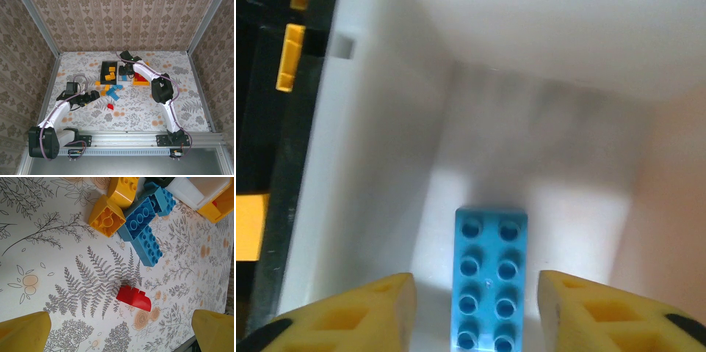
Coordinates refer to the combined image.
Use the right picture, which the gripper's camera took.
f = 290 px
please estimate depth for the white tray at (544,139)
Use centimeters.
14.1 cm
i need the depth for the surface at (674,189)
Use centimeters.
13.3 cm
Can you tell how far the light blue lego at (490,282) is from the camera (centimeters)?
12.1 cm
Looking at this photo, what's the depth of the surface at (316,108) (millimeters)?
76 mm
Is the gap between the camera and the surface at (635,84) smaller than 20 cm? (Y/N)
Y
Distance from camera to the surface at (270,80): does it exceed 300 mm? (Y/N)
N
